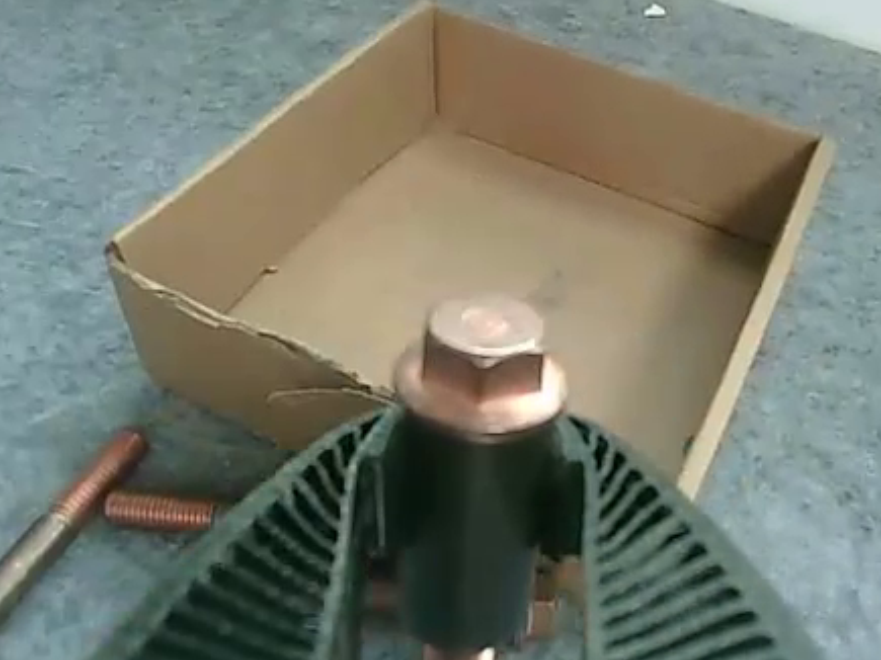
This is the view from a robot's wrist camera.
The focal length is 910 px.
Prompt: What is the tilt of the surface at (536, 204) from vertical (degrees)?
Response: 90 degrees

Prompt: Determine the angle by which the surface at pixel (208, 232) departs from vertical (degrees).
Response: 3 degrees

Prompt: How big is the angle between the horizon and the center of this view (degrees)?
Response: 49 degrees

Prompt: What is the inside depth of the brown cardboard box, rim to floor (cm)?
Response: 5 cm

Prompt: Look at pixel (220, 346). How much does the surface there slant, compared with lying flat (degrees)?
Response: 87 degrees

